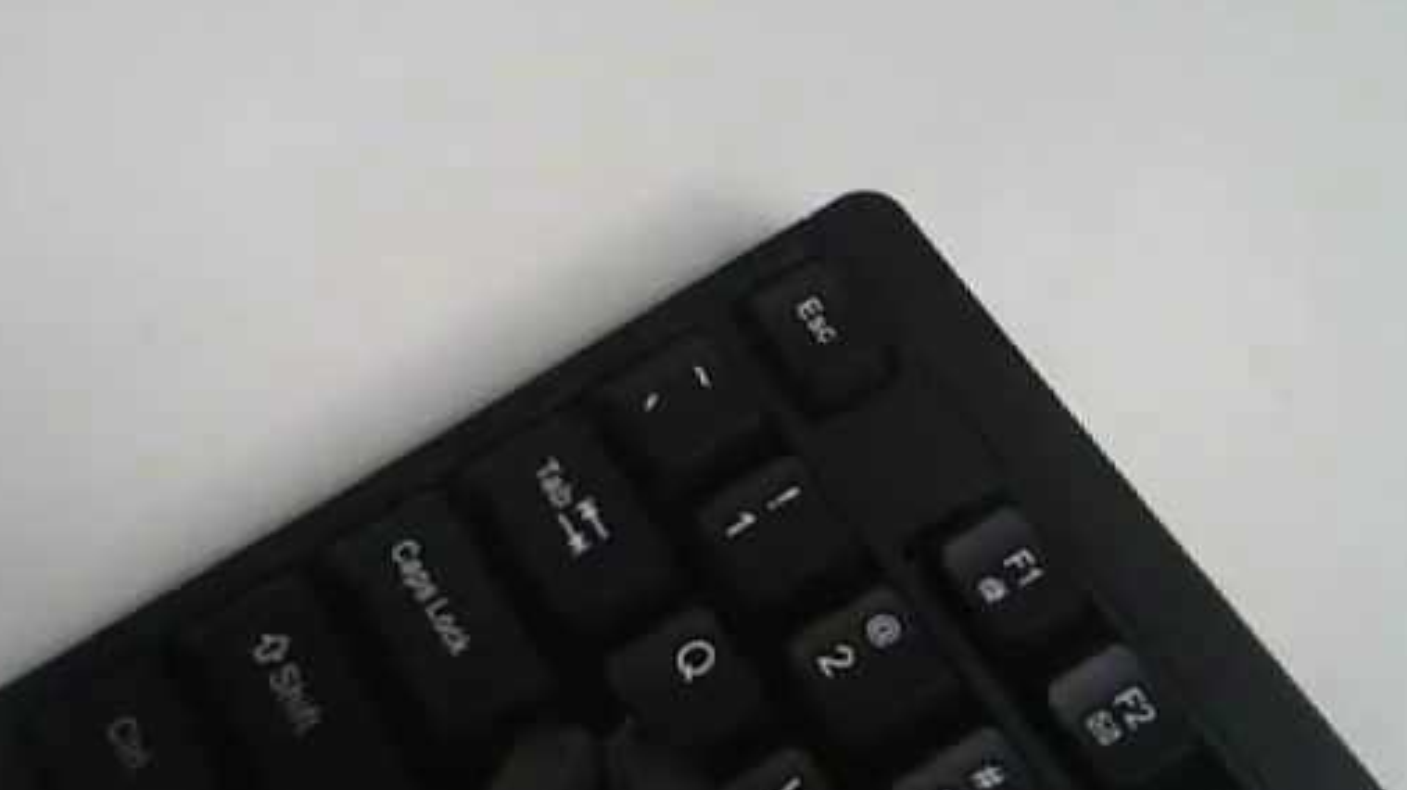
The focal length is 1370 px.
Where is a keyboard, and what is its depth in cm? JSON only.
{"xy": [793, 527], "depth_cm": 15.9}
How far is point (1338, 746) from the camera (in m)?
0.15
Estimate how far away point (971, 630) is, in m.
0.15
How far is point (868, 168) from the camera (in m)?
0.20
